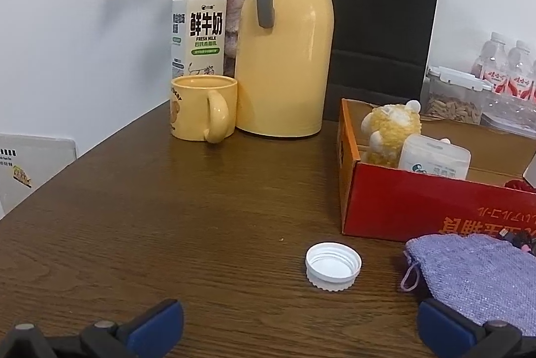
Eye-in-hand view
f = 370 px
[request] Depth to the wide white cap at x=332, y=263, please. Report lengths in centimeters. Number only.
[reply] 26.5
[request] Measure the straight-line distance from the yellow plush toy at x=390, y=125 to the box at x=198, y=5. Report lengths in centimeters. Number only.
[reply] 38.8
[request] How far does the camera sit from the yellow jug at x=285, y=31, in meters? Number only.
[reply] 0.450
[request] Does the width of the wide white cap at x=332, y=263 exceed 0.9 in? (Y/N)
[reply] Y
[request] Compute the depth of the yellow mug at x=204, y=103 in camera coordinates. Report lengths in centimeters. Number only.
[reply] 45.1
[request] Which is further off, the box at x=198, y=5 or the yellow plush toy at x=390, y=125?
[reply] box
